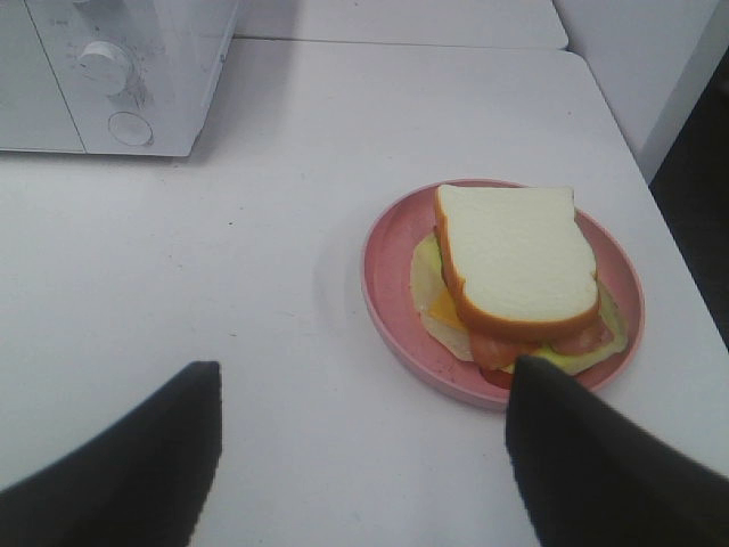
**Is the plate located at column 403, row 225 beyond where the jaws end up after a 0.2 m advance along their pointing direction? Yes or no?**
yes

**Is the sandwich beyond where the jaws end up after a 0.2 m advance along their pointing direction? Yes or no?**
yes

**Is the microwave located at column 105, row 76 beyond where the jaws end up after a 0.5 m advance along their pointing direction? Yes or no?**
no

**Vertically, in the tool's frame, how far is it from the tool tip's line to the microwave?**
0.042 m up

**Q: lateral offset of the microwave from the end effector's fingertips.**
0.186 m left

